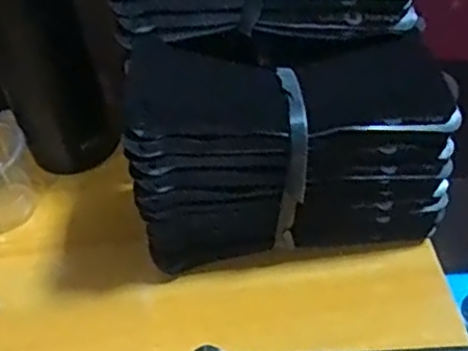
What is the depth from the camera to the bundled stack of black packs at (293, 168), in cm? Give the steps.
Edges: (124, 150), (453, 150)
True span parallel to the image plane ≈ 23.2 cm
Span in the image = 453 − 124 = 329 px
Focal length ≈ 660 px
Depth = focal length × true span ÷ span in the image = 660 × 23.2 ÷ 329 = 46.5 cm
